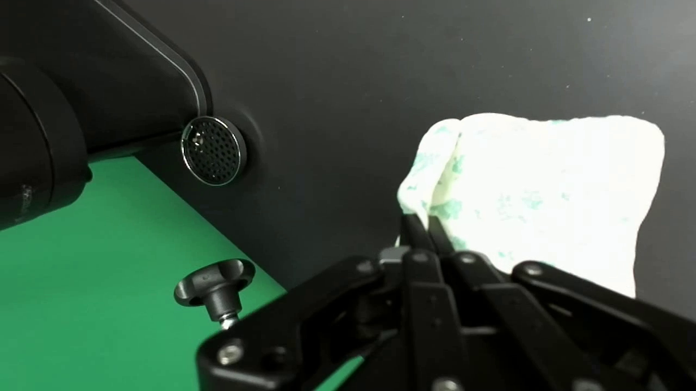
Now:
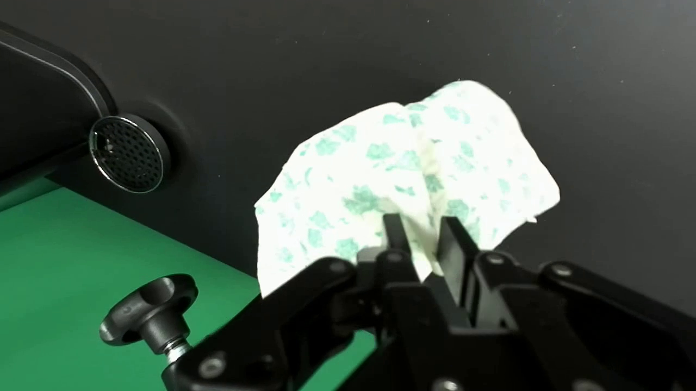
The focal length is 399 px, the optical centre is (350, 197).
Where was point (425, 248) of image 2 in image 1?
hidden
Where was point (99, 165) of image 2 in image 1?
[184, 153]
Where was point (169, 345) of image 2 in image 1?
[225, 316]
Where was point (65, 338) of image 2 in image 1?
[93, 293]
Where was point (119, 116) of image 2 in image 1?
[216, 118]
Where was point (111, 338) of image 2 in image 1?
[184, 296]
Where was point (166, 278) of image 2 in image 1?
[238, 260]
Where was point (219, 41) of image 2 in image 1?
[318, 81]
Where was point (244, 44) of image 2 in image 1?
[338, 89]
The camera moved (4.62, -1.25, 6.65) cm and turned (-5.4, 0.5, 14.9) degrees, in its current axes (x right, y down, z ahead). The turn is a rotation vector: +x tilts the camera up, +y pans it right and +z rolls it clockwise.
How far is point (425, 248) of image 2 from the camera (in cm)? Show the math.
Match in image 1: hidden, so can't triangulate
Estimated depth: about 17.4 cm
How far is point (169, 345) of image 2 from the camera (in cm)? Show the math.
Match in image 1: (225, 316)
Lens distortion: small
Without the rotation = (225, 316) rotated by (5.4, -0.5, -14.9) degrees = (254, 304)
Shift in x = 254 - 169 = 85 px
Pixels from centre = 254 - 350 = -96 px
Depth = (focal length * move right - pixels from centre * move ahead) / shift = (399 * 4.62 - (-96) * 6.65) / 85 = (1843.38 - (-638.4)) / 85 = 2481.78 / 85 = 29.2 cm
